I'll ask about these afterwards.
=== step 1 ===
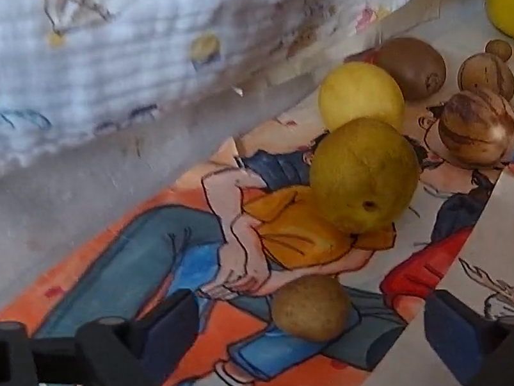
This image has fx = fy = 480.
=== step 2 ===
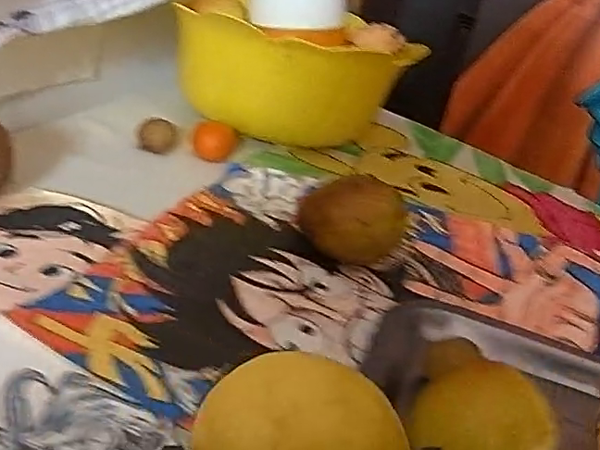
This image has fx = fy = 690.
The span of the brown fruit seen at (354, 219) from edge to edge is 6 cm.
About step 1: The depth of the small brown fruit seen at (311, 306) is 18 cm.
